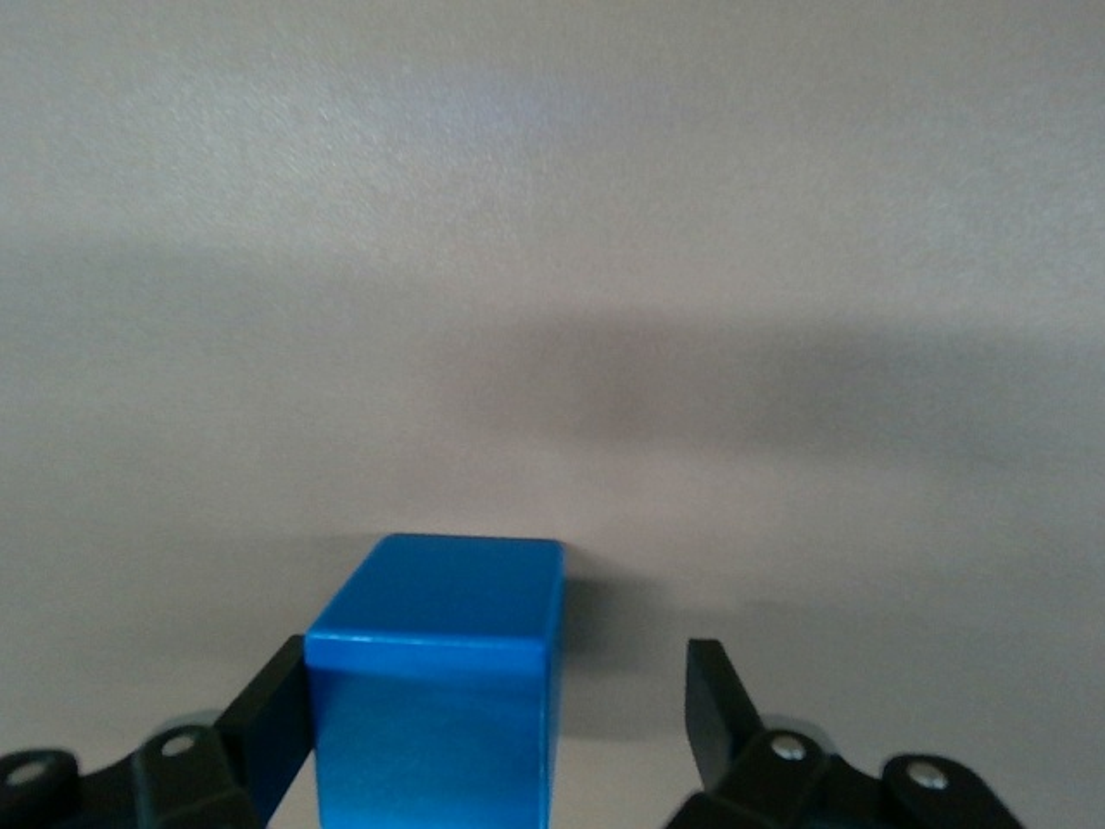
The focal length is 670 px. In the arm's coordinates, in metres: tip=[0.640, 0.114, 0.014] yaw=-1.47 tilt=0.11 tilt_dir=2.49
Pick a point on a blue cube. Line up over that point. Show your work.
Blue cube: pixel (435, 683)
Spot straight below the gripper: (512, 660)
Gap right in the picture ≈ -0.010 m
Gap up in the picture ≈ 0.016 m (as if seen from straight overhead; perspective puts the point's pixel below the landing spot)
Picture right, in the arm's axes = (cos(yaw), sin(yaw)) = (cos(-1.47), sin(-1.47)) = (0.101, -0.995)
Picture up, in the arm's axes = (-sin(yaw), cos(yaw)) = (0.995, 0.101)
Move = gap right × picture right + gap up × picture up = -0.010 × (0.101, -0.995) + 0.016 × (0.995, 0.101) = (0.015, 0.012) m
Goal = tip + move = (0.640, 0.114) + (0.015, 0.012) = (0.655, 0.126) m
Length of the move = √(0.015² + 0.012²) = 0.019 m
Lined up to begin with (within 0.02 m)? 0.019 < 0.02, so yes
